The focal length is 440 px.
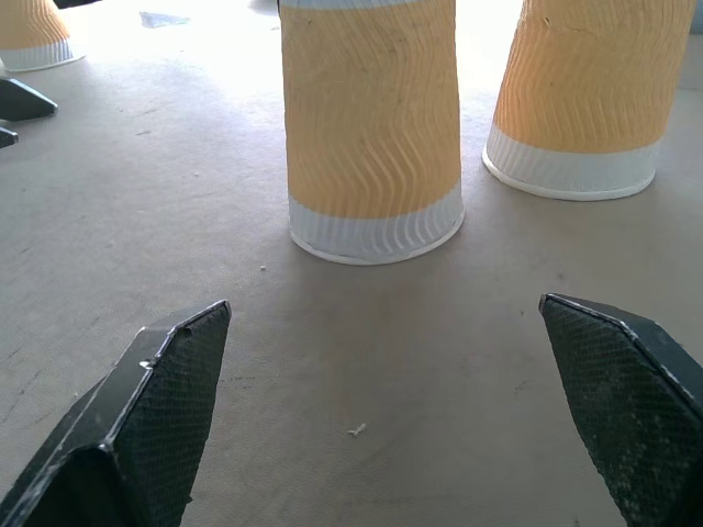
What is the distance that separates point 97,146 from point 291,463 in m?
0.24

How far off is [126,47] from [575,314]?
50.2 centimetres

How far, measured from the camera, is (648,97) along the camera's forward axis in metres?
0.17

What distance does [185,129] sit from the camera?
27.1cm

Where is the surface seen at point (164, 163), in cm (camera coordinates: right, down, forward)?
(-10.0, -5.6, 23.9)

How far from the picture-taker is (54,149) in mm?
265

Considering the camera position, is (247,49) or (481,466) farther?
(247,49)

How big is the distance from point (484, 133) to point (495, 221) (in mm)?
81

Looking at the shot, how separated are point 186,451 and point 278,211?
0.427 feet

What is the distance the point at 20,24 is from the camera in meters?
0.38

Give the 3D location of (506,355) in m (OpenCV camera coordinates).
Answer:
(0.046, 0.026, 0.124)

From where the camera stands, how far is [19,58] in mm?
391

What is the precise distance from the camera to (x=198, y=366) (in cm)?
8.3

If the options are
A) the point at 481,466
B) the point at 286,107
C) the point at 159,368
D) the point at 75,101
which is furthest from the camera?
the point at 75,101

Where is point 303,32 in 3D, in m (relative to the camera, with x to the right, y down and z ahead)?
(-0.012, -0.069, 0.129)

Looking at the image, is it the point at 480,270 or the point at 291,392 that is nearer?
the point at 291,392

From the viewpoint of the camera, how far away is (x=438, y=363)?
125 mm

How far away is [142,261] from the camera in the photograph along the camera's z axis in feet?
0.57

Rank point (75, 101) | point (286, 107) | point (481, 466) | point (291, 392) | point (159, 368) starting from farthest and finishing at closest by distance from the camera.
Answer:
1. point (75, 101)
2. point (286, 107)
3. point (291, 392)
4. point (481, 466)
5. point (159, 368)

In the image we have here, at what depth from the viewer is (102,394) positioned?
63mm

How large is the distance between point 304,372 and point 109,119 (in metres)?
0.26

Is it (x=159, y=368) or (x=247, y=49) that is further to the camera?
(x=247, y=49)

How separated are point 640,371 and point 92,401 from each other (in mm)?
84
